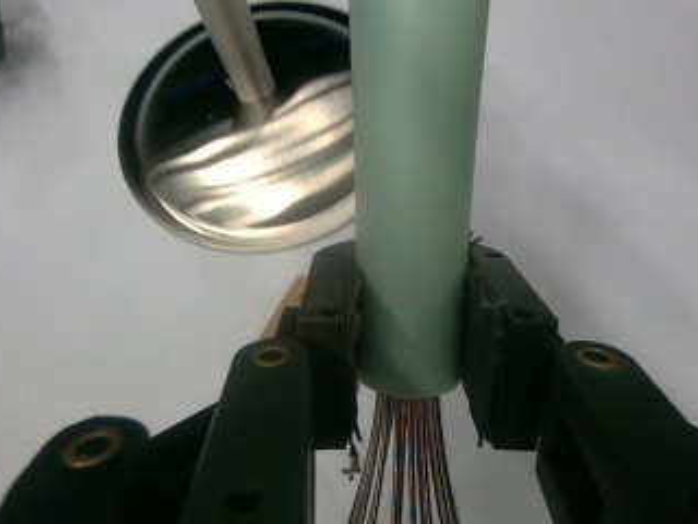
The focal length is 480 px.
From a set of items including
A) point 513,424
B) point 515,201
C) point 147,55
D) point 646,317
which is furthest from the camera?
point 147,55

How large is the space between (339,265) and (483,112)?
0.166m

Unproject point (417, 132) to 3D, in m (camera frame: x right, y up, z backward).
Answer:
(0.012, 0.022, -0.080)

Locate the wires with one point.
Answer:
(406, 459)

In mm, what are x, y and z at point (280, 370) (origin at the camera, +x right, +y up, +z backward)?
(-10, -16, -69)

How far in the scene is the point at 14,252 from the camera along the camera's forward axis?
0.729 ft

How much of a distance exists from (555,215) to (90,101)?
0.239 metres

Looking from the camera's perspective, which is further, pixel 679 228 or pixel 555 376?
pixel 679 228

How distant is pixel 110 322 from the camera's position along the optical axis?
0.206 m

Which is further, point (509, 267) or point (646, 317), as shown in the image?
point (646, 317)

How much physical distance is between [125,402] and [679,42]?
0.309 m

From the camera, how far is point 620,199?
0.206 metres

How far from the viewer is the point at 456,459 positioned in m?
0.175

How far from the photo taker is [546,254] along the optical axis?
20.0cm

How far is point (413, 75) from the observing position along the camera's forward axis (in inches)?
3.02

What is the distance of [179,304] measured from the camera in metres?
0.206

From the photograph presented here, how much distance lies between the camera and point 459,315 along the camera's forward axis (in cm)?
9.2

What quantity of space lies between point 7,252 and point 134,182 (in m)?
0.066
